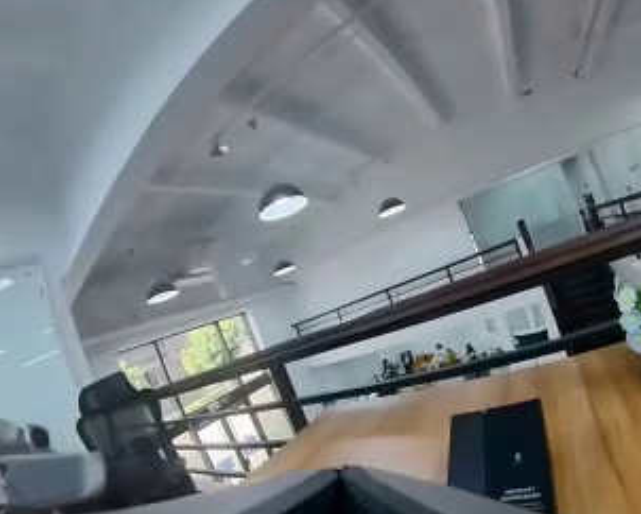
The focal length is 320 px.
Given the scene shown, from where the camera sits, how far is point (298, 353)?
1136mm

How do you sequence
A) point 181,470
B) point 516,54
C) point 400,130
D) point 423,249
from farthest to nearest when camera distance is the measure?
point 423,249 → point 400,130 → point 516,54 → point 181,470

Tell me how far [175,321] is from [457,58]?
6.04 m

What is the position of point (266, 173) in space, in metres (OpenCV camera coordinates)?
(-0.819, -1.280, 4.887)

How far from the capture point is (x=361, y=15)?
2911mm

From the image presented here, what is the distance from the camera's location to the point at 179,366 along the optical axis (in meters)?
5.50

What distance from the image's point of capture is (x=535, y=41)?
3326mm

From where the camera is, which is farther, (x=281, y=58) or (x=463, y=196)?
(x=463, y=196)

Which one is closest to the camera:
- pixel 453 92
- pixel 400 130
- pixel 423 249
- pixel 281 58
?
pixel 281 58

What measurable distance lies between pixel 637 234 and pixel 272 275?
20.598 ft

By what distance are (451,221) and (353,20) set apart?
3823mm

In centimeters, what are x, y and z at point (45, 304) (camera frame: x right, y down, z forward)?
(-234.8, 31.7, 228.1)

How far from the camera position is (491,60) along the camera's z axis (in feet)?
12.61

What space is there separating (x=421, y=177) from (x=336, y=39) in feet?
10.52

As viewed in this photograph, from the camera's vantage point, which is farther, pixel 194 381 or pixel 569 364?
pixel 194 381

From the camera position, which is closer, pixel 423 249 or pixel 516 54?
pixel 516 54

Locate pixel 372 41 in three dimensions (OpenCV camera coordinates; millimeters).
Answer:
(514, -2307, 3163)

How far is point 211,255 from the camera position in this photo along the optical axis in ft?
19.39

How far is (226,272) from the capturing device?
19.598ft

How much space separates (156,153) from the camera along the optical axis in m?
1.66

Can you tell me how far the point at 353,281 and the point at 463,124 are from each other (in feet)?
11.56

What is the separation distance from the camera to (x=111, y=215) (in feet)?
6.57

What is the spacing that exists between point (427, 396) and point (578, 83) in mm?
5822
